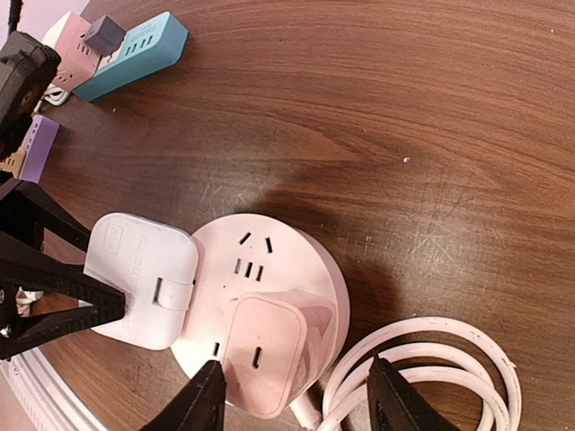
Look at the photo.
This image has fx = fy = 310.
Give the depth of the spot at (x=186, y=78) relative to the camera.
A. 425 millimeters
B. 72 millimeters
C. 131 millimeters
D. 236 millimeters
D
Estimate depth: the spot at (x=288, y=19).
A. 150 millimeters
B. 422 millimeters
C. 299 millimeters
D. 212 millimeters
D
Estimate the camera's range to the spot at (x=370, y=339).
A. 76 millimeters
B. 41 millimeters
C. 141 millimeters
C
The spot at (x=416, y=287) vs the spot at (x=118, y=183), which is nearer the lens?
A. the spot at (x=118, y=183)
B. the spot at (x=416, y=287)
B
Looking at this photo, what's the depth of the spot at (x=521, y=329)?
A. 118 millimeters
B. 199 millimeters
C. 70 millimeters
A
